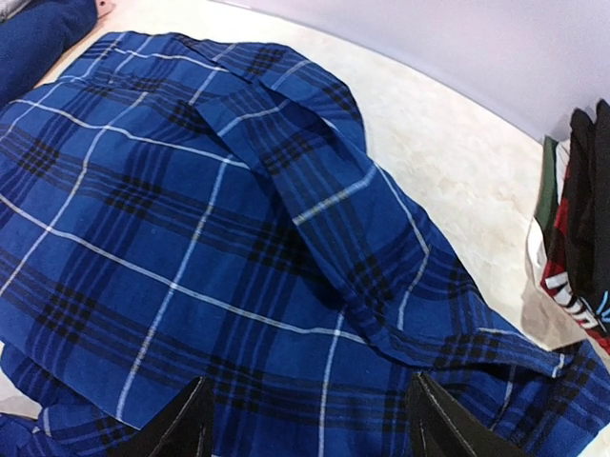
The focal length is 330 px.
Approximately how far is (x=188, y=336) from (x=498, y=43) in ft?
1.33

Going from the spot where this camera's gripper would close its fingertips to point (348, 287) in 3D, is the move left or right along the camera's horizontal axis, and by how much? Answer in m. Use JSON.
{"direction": "right", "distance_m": 0.023}

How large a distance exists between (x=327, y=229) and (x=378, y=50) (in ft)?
0.99

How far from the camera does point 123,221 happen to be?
0.22 metres

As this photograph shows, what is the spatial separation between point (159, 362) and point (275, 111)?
20.7 centimetres

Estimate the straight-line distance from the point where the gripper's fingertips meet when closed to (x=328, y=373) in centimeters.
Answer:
11.8

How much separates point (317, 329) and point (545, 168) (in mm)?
310

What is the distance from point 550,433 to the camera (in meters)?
0.12

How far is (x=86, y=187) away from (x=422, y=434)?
279mm

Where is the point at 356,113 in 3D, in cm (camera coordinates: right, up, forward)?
(3.7, 8.4, 22.8)

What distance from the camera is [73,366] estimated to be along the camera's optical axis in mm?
155

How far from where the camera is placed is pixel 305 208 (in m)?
0.18

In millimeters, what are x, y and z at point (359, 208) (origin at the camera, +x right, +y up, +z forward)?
(30, 11, 185)

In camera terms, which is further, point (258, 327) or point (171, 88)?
point (171, 88)

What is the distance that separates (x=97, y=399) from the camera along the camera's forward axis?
15.1 cm

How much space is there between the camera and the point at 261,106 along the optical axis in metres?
0.26

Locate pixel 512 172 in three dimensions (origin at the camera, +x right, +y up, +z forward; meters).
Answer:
(0.219, 0.058, 0.296)

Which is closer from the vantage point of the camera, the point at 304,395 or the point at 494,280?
the point at 304,395

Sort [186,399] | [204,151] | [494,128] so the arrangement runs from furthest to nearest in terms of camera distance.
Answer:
[494,128] → [204,151] → [186,399]

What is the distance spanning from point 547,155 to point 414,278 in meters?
0.26

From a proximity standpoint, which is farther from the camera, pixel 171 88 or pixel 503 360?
pixel 171 88

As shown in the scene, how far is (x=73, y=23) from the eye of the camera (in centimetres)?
30.0

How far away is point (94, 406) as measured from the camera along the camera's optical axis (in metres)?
0.16

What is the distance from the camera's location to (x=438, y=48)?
32.2 centimetres

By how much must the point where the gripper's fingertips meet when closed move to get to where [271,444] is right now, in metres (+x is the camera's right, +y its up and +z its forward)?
(-0.023, -0.078, 0.072)

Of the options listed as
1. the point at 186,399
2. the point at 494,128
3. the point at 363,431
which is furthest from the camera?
the point at 494,128

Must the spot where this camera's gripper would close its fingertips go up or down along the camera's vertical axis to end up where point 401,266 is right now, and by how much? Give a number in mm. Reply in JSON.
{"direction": "up", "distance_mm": 28}
